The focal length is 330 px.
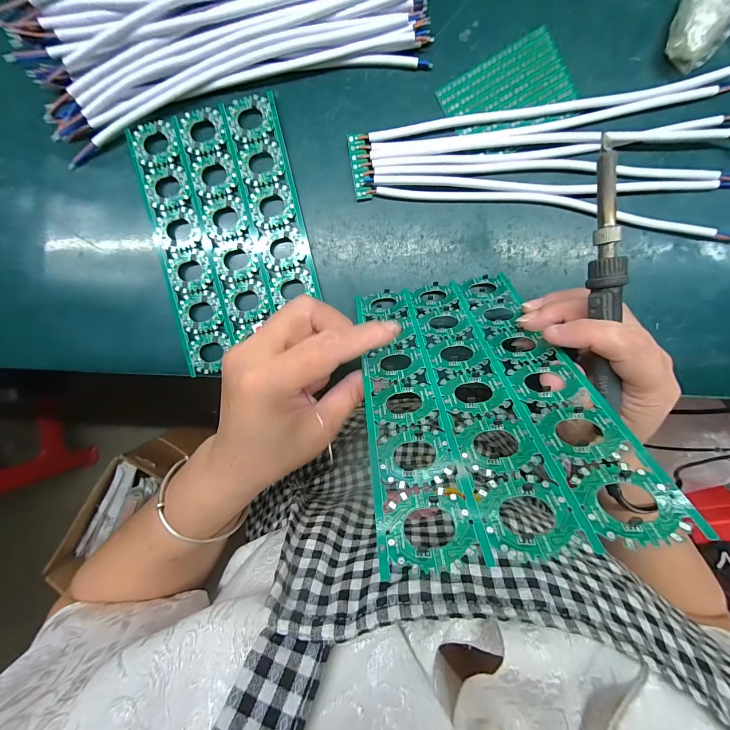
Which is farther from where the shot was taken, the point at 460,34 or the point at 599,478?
the point at 460,34

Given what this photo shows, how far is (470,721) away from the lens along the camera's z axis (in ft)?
0.439

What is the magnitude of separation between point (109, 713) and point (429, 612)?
133 millimetres

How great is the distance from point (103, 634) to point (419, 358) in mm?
259

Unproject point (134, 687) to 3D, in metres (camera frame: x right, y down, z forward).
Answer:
(-0.095, 0.133, 0.135)

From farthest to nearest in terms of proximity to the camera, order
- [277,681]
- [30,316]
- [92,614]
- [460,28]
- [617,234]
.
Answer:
[30,316] > [460,28] > [92,614] > [617,234] > [277,681]

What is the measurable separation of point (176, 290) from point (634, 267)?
372 millimetres

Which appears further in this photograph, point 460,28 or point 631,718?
point 460,28

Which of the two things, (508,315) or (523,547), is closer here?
(523,547)

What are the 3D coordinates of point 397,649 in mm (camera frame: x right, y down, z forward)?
(13, 112, 129)

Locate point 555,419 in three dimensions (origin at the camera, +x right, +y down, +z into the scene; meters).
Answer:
(0.094, 0.027, 0.161)

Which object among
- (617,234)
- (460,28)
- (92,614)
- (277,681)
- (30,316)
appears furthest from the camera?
(30,316)

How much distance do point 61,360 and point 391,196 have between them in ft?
1.000

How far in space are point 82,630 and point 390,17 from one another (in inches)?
18.57

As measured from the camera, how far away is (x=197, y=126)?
261mm

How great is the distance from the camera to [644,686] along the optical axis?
13.3 centimetres

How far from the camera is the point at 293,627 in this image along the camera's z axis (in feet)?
0.451

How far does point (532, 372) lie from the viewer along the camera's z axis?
18.7 cm

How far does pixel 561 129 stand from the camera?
0.255 metres

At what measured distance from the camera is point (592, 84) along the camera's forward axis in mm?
251

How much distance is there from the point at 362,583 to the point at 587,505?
4.14 inches

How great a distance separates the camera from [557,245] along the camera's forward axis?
26.2cm

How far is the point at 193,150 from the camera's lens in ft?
0.856
